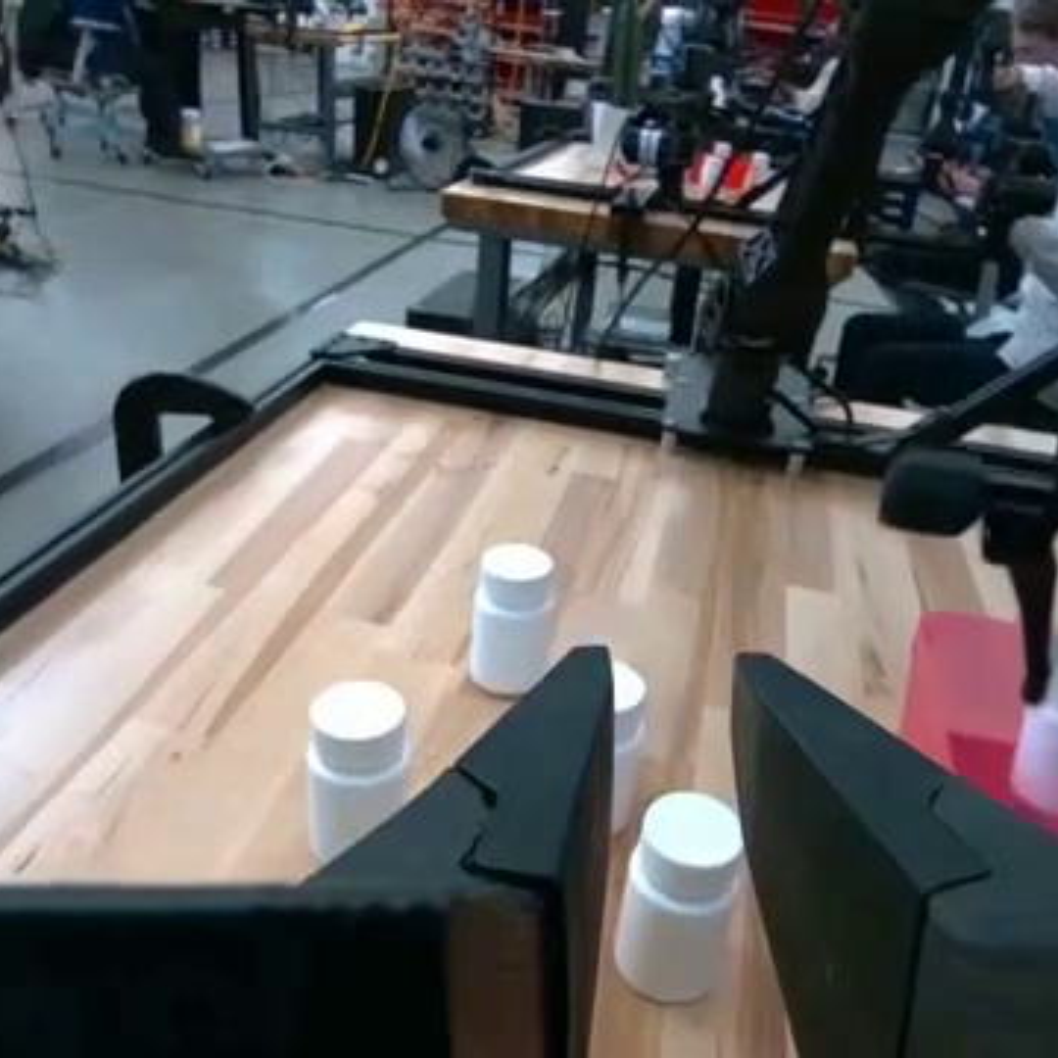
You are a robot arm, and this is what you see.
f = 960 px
the white bottle @ (x=686, y=862) grip opening: 36 millimetres
length of the white bottle @ (x=686, y=862): 78 millimetres
camera-to-white bottle @ (x=686, y=862) distance: 317 millimetres
